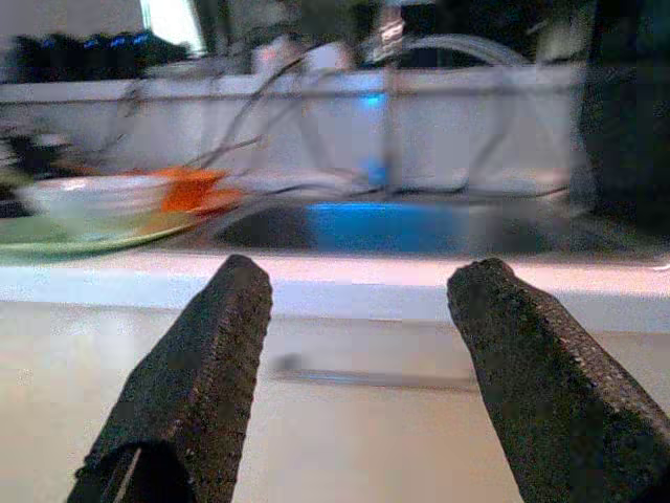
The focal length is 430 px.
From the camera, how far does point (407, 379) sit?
39.0cm

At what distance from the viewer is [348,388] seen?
40.3cm

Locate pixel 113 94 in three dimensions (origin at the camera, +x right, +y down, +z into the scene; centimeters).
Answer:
(-45.9, -31.1, 87.6)

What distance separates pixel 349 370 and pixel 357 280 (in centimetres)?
8.9

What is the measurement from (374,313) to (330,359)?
0.07 meters

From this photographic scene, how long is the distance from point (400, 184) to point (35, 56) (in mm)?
839

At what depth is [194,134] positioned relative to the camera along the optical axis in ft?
2.86

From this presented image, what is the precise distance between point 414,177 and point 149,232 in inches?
20.54

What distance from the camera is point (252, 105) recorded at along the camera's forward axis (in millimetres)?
834

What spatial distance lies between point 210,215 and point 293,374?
1.171ft

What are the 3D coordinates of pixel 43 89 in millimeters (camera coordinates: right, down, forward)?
(-619, -330, 898)

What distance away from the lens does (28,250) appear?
1.450 ft

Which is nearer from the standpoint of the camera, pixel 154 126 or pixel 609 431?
pixel 609 431

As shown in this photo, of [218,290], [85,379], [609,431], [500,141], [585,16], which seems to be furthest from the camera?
[500,141]

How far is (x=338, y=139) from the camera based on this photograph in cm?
82.8

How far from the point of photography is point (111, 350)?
0.43 metres

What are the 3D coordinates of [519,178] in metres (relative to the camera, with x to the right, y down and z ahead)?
(0.351, -0.128, 0.811)

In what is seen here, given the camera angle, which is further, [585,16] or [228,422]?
[585,16]

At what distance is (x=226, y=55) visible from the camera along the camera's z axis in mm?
897

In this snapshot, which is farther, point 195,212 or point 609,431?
point 195,212

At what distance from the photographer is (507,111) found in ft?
2.55

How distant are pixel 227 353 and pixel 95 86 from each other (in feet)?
3.28

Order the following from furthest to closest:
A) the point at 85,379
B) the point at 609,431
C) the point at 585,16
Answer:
the point at 585,16, the point at 85,379, the point at 609,431
